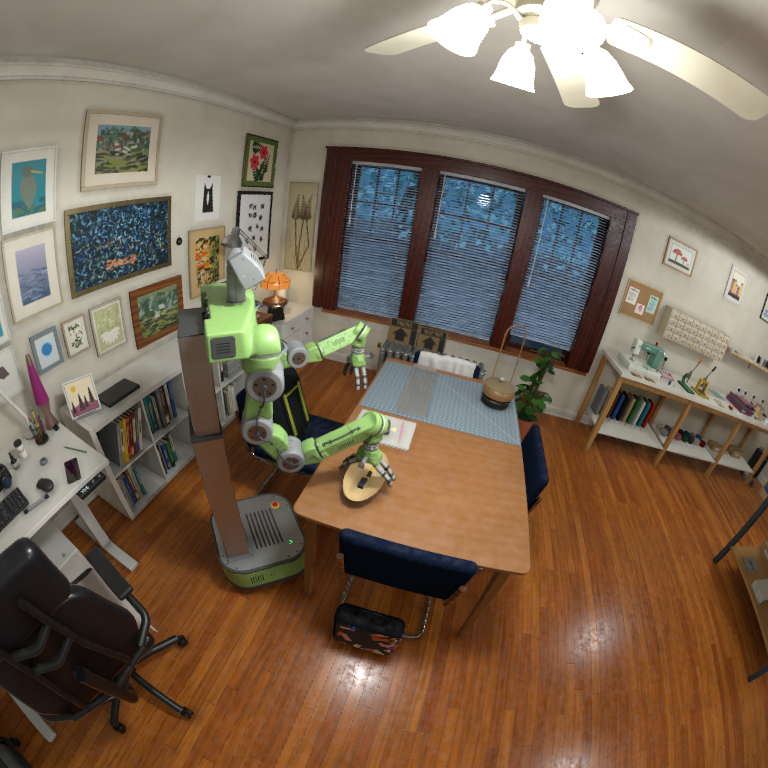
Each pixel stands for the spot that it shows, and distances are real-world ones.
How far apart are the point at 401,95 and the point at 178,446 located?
117.89 inches

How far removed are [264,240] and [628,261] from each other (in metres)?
3.53

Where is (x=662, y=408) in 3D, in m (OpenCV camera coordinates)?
(3.204, 0.282, 2.978)

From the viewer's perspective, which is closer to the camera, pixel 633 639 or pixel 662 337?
pixel 633 639

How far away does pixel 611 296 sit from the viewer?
104.53 inches

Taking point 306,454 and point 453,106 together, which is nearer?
point 306,454

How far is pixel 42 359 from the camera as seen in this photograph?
1.14m

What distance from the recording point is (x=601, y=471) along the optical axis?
8.628ft

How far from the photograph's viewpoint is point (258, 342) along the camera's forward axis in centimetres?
82.6

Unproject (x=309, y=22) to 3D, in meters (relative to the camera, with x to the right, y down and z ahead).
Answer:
(-0.314, -1.524, 0.817)

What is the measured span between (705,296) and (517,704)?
3860mm

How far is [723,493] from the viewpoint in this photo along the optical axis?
2.36 metres

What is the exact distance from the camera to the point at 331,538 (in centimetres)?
183.1

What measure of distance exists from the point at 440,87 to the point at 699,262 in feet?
9.73

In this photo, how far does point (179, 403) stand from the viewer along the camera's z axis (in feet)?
6.67

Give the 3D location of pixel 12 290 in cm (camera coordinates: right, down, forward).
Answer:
(-177.1, -44.6, 86.4)

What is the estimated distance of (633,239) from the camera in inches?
93.39

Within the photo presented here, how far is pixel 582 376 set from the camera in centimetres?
312.5

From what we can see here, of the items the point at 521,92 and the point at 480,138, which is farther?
the point at 480,138

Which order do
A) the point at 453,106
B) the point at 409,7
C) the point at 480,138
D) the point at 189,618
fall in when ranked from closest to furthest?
the point at 409,7, the point at 189,618, the point at 453,106, the point at 480,138

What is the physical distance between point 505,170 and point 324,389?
264.7 centimetres

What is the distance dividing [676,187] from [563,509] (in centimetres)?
279.9

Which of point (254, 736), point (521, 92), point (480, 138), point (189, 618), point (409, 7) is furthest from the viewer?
point (480, 138)
